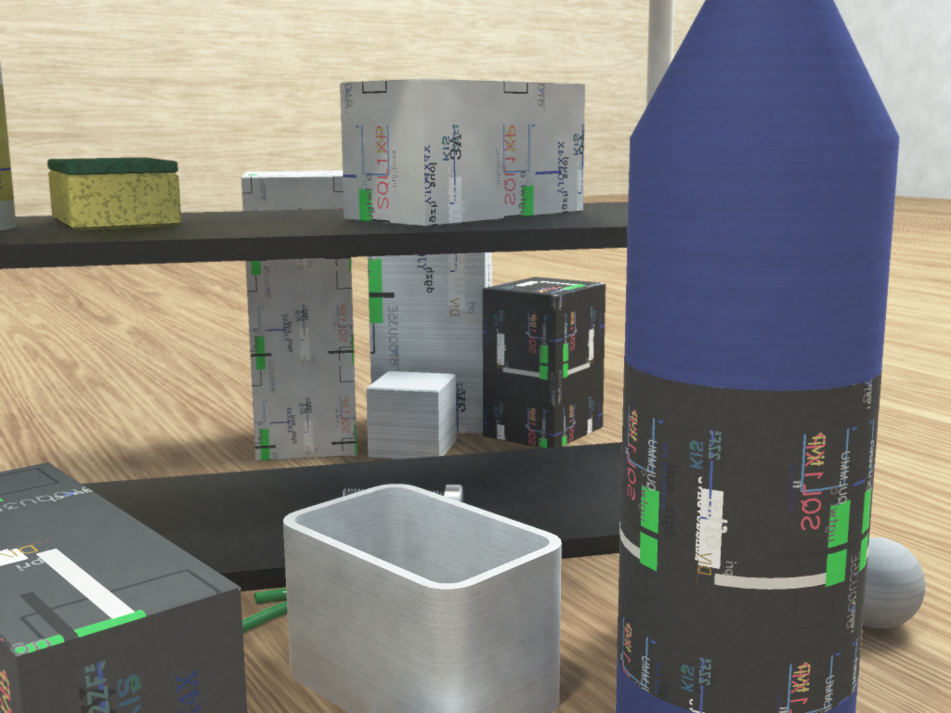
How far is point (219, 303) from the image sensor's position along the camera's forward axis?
1.462 metres

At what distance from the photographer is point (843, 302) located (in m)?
0.337

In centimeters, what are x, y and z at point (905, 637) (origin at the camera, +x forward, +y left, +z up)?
(50.7, -20.3, -13.2)

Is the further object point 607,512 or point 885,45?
point 885,45

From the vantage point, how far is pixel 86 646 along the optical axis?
0.302 meters

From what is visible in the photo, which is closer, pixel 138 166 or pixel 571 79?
pixel 138 166

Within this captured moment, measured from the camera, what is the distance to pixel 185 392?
97.8 centimetres

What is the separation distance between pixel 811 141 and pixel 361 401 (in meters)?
0.659

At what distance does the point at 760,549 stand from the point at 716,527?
15 mm

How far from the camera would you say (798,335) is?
0.335 m

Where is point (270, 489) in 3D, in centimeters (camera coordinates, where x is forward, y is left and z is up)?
(68.2, 13.0, -8.4)

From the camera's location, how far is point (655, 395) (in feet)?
1.181

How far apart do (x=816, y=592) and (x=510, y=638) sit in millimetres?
121

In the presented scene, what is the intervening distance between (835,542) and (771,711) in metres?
0.062

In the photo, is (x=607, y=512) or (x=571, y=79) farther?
(x=571, y=79)

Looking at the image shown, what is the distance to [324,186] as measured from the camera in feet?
2.439

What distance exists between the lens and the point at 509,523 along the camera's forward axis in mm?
458
